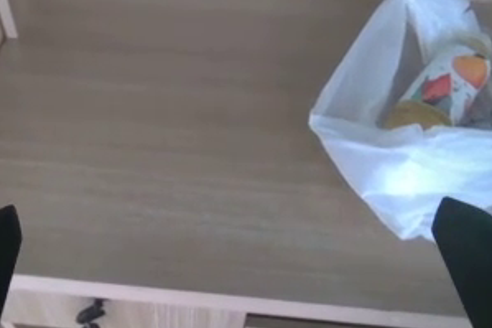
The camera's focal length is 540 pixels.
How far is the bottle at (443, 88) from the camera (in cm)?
53.1
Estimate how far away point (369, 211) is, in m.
0.524
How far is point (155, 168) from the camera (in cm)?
54.7
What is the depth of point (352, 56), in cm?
51.9
